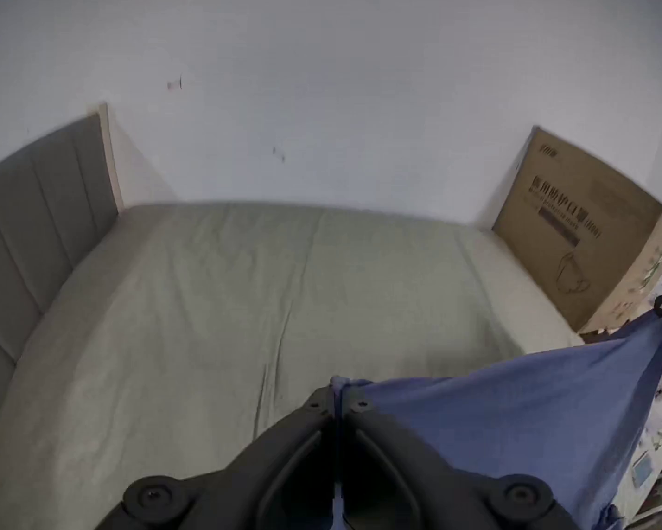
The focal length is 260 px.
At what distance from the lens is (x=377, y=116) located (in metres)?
0.726

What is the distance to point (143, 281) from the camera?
1.656 feet

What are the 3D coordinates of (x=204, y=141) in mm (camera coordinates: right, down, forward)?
(-390, -387, 706)

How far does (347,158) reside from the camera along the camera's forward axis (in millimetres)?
806

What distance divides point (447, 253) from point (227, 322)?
65.9cm

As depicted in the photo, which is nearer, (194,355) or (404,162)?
(194,355)

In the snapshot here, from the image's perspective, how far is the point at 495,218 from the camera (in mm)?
1011

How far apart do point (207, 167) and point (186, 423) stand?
736 millimetres

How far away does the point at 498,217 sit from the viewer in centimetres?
100.5

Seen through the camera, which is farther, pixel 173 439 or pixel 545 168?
pixel 545 168

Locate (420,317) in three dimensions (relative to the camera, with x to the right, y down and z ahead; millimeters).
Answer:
(193, 113, 543)

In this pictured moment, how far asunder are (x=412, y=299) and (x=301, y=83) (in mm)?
659

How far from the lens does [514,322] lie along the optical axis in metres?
0.572

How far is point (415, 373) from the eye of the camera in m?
0.432

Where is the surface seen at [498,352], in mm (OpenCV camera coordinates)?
(373, 189, 489)

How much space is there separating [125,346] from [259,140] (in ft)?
2.155

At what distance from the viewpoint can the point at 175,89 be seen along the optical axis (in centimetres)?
58.5

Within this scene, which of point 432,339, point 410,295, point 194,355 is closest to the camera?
point 194,355

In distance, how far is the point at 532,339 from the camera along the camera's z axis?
533 mm

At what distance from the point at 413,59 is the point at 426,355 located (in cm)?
80.4

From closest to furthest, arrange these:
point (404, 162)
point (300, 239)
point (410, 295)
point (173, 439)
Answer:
point (173, 439), point (410, 295), point (300, 239), point (404, 162)

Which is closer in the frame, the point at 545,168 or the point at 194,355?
the point at 194,355

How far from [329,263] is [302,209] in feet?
0.958
